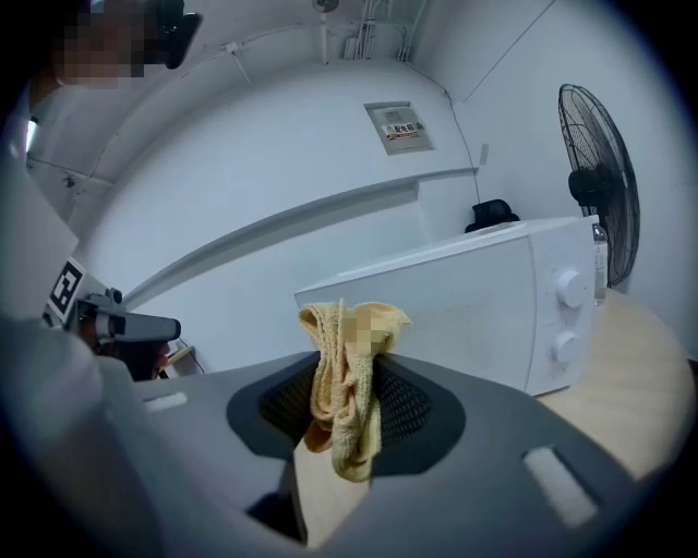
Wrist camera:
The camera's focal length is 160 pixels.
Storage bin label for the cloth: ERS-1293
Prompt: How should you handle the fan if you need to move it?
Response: Make sure it is switched off, then move it by its base or stand and keep clear of the blades.

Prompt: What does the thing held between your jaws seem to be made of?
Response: It seems to be made of soft, textured fabric.

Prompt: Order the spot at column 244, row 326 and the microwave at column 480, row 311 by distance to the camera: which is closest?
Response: microwave at column 480, row 311

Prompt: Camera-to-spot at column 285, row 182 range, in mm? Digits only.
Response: 1004

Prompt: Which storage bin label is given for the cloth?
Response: The storage bin label for the cloth is ERS-1293.

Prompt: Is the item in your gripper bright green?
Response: No, the item in my gripper is a yellowish colour.

